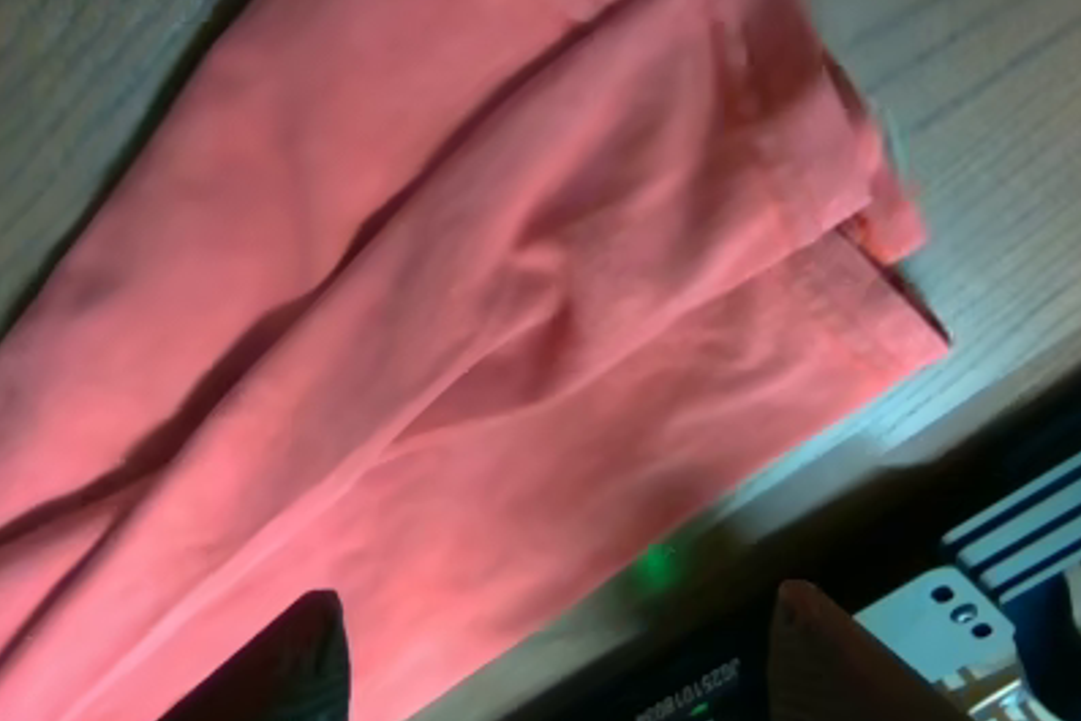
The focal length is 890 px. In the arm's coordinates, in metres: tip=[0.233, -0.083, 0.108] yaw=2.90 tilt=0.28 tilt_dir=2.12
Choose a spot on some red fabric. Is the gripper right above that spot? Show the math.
Red fabric: at (466, 295)
Going straight down, the gripper lands at: (452, 218)
Error right in the image: about 0.002 m
Error up in the image: about -0.016 m
Image right, in the arm's axes = (cos(yaw), sin(yaw)) = (cos(2.90), sin(2.90)) = (-0.971, 0.239)
Image up, in the arm's axes = (-sin(yaw), cos(yaw)) = (-0.239, -0.971)
Move = error right * image right + error up * image up = 0.002 * (-0.971, 0.239) + (-0.016) * (-0.239, -0.971) = (0.002, 0.016) m
New position = tip + move = (0.233, -0.083) + (0.002, 0.016) = (0.235, -0.067) m
Length of the move = sqrt(0.002^2 + 0.016^2) = 0.016 m
Lined up (within 0.02 m)? 0.016 < 0.02, so yes
